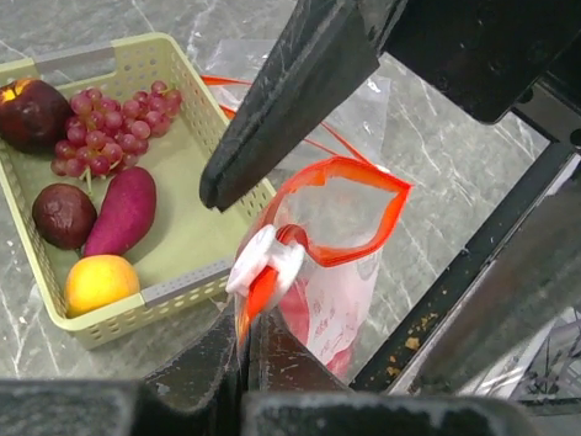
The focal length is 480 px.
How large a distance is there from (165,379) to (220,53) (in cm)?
58.9

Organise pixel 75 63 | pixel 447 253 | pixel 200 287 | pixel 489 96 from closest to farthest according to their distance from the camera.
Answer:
pixel 489 96 → pixel 200 287 → pixel 75 63 → pixel 447 253

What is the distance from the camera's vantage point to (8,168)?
1.420 feet

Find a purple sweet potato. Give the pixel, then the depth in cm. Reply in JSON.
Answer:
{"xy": [122, 209], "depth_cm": 44.6}

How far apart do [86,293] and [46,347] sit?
7.3 centimetres

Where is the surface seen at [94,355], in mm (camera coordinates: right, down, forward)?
(-171, 119, 408)

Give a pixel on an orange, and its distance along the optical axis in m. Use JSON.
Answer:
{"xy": [101, 283], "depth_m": 0.387}

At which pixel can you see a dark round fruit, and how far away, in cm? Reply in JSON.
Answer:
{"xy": [64, 214], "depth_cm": 42.9}

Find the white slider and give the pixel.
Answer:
[266, 260]

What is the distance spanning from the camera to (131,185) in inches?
18.10

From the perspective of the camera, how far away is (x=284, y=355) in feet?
0.31

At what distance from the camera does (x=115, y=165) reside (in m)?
0.49

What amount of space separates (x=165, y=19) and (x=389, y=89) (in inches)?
12.85

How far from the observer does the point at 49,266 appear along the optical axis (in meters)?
0.42

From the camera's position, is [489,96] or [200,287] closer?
[489,96]

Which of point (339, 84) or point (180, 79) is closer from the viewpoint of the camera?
point (339, 84)

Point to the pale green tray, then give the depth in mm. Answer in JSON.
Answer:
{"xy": [198, 285], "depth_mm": 386}

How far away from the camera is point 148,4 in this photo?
0.69 m

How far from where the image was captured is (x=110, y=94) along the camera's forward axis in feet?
1.76

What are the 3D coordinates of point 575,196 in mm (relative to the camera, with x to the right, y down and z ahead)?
(60, -4, 102)

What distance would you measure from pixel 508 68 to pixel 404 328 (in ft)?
1.32

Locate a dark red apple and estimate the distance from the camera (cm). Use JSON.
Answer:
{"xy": [28, 111], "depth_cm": 44.6}

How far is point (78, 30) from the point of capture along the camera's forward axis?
63.3 cm
